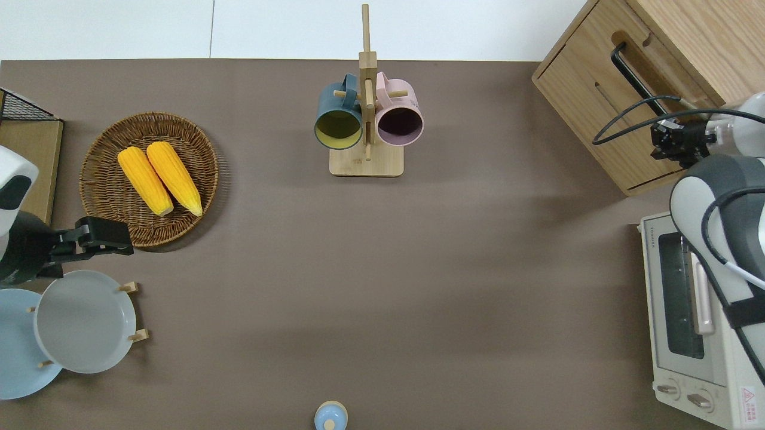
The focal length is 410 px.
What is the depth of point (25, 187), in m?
0.355
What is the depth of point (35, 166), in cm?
35.7
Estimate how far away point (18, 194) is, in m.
0.351
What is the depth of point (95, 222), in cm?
43.4
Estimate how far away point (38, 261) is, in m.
0.395
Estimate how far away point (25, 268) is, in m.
0.386
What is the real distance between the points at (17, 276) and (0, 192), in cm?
9.3
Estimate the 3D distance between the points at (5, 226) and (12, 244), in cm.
2.7
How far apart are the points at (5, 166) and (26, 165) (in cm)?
1.3
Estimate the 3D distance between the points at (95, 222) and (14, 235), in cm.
7.3
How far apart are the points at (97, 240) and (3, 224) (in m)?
0.090
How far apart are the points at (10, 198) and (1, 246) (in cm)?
4.1
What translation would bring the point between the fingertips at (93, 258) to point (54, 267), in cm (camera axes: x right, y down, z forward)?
-4.1, 1.1, -1.1
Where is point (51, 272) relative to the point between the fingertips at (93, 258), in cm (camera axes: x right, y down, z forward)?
-3.8, 1.6, -1.8
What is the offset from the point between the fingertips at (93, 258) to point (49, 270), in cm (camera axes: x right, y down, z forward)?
-3.9, 1.2, -2.1
